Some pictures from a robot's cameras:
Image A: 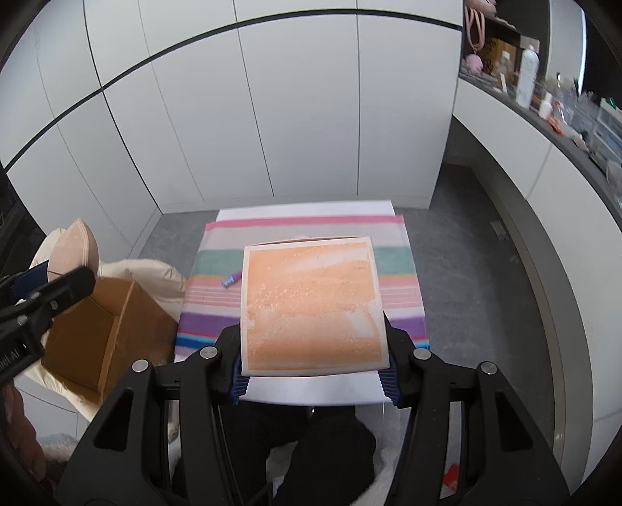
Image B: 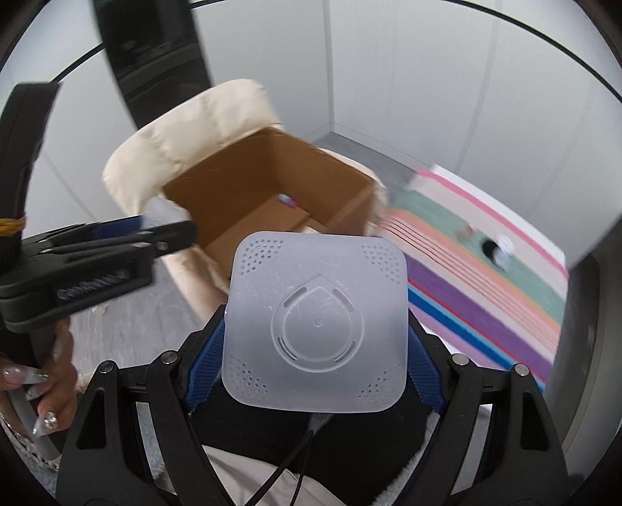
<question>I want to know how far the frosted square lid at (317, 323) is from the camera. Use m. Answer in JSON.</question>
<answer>{"estimate_m": 0.096}</answer>
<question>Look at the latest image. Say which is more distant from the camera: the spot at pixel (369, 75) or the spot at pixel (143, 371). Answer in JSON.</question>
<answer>{"estimate": "spot at pixel (369, 75)"}</answer>
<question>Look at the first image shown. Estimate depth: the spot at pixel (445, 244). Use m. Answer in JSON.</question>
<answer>{"estimate_m": 1.126}</answer>
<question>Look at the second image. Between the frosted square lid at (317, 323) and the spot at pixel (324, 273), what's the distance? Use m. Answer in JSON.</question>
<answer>{"estimate_m": 0.022}</answer>
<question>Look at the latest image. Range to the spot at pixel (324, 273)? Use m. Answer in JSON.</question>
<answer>{"estimate_m": 0.103}</answer>
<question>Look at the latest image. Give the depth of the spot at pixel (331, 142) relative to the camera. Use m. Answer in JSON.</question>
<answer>{"estimate_m": 1.498}</answer>
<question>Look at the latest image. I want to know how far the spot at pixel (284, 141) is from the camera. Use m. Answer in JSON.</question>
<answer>{"estimate_m": 0.476}</answer>
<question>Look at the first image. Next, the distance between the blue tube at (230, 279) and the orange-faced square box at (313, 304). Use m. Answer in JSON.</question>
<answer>{"estimate_m": 0.514}</answer>
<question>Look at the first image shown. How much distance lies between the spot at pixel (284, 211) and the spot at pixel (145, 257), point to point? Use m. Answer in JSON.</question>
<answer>{"estimate_m": 1.136}</answer>
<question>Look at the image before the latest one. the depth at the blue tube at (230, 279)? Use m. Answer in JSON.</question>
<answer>{"estimate_m": 0.552}</answer>
